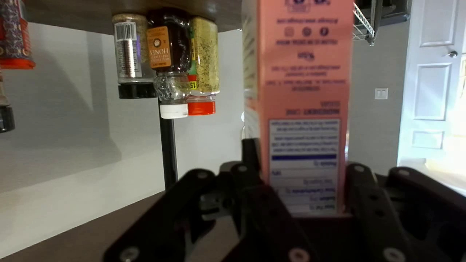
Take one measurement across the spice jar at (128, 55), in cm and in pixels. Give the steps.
True span: about 4.7 cm
Edges: (115, 57), (147, 54)
Apparent span = sqrt((147 - 115)^2 + (57 - 54)^2) = 32 px
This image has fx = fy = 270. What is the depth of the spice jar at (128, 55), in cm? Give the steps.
Depth = focal length * true span / apparent span = 270 * 4.7 / 32 = 39.7 cm
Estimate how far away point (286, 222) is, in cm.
8.3
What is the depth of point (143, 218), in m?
0.093
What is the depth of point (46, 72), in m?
0.510
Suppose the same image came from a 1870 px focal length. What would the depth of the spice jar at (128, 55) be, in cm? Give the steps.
Depth = focal length * true span / apparent span = 1870 * 4.7 / 32 = 274.7 cm
